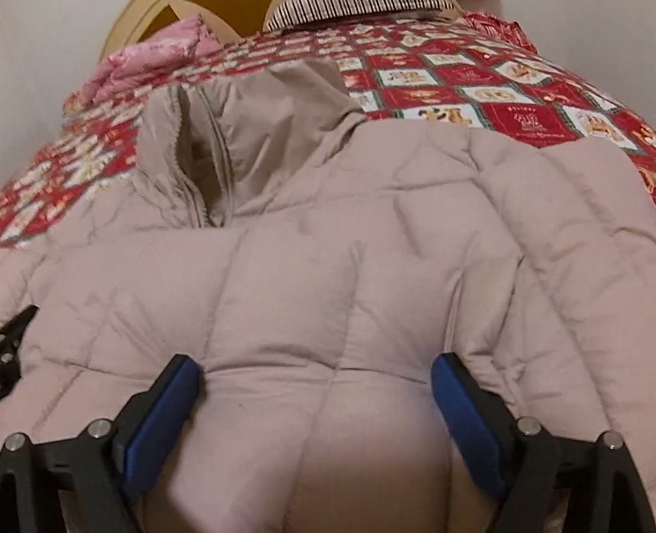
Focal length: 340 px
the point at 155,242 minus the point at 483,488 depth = 10.1 cm
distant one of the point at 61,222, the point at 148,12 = The point at 148,12
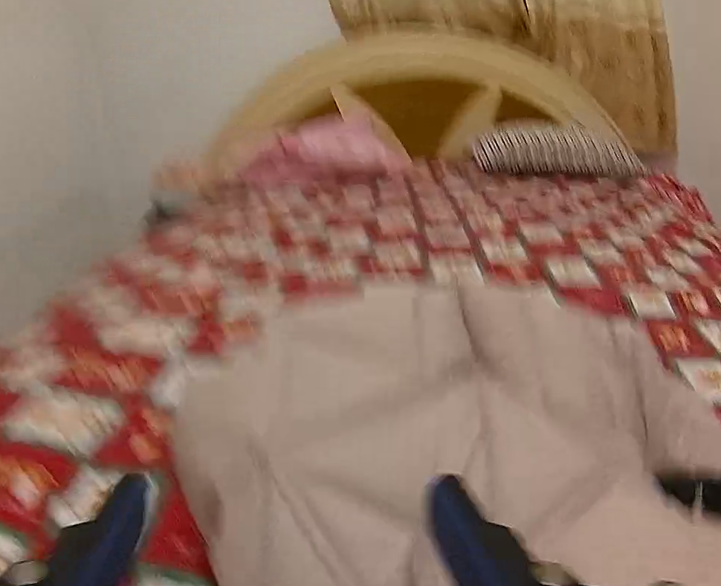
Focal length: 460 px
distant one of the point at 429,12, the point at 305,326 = The point at 429,12
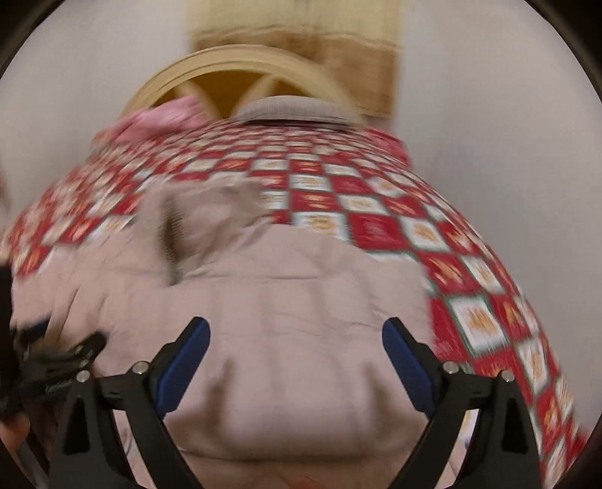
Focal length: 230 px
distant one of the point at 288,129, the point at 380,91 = The point at 380,91
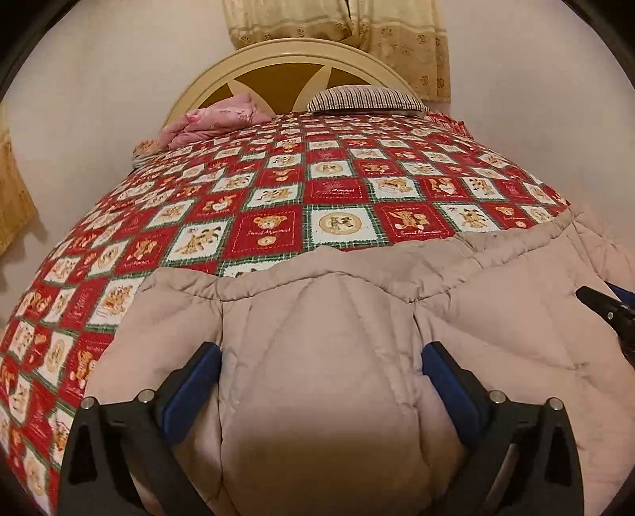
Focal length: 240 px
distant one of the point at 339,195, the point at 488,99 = The point at 488,99
